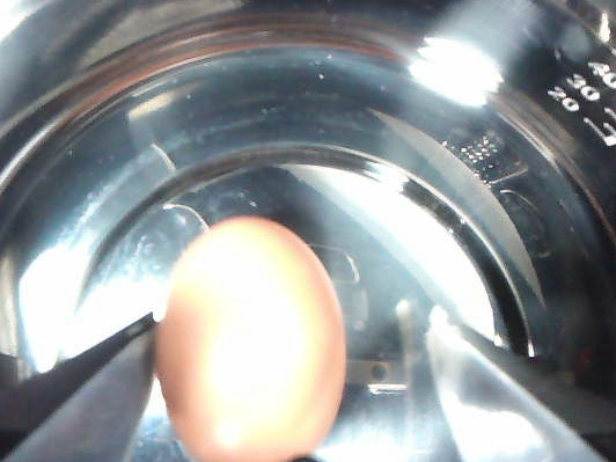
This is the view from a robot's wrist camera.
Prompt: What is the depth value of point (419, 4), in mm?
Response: 107mm.

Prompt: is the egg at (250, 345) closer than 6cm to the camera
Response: No.

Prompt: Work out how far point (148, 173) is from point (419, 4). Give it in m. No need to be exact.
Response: 0.09m.

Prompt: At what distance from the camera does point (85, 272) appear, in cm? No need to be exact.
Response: 16cm.

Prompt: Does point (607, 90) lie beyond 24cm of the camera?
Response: No.

